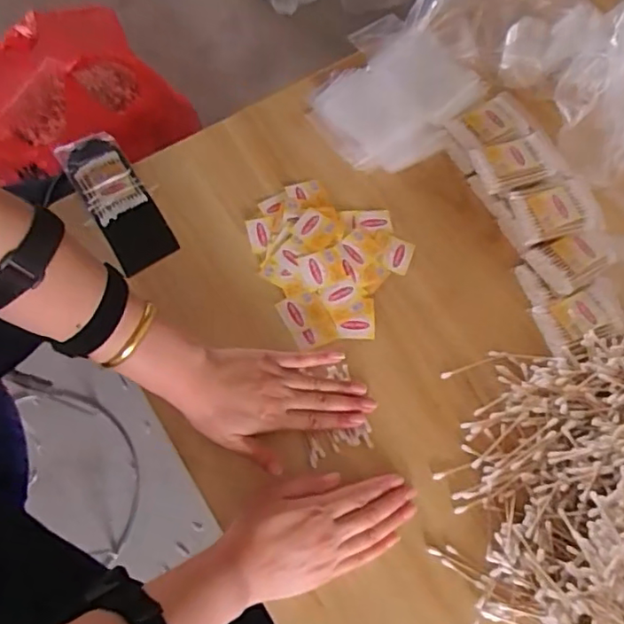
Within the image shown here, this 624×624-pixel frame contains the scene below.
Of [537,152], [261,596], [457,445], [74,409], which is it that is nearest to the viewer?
[261,596]

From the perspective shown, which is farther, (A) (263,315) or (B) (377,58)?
(B) (377,58)

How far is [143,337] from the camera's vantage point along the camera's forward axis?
0.468 m

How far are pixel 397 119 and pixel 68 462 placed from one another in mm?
809

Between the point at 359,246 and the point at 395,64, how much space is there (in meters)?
0.222

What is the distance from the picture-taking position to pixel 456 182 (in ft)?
2.121

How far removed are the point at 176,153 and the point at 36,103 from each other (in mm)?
602

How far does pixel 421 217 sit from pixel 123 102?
2.189ft

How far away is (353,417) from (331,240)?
188mm

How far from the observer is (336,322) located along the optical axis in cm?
58.6

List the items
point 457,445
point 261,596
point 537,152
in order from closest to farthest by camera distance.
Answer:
point 261,596 → point 457,445 → point 537,152

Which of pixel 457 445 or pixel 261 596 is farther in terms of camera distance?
pixel 457 445

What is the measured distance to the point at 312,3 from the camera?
4.508 ft

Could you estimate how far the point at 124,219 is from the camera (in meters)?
0.618

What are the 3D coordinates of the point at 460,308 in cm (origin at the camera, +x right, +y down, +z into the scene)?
(15.5, -0.3, 60.2)

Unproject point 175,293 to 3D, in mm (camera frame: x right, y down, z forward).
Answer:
(-140, -19, 592)

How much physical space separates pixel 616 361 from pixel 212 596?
405 mm

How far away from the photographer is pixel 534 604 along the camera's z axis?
0.492m

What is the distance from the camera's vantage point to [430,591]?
0.507 meters

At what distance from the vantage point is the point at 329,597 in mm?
508

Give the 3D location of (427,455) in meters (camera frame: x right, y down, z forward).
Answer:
(0.110, 0.136, 0.547)

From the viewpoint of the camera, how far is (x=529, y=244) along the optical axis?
58.2 centimetres

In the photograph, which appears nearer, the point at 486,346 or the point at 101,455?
the point at 486,346
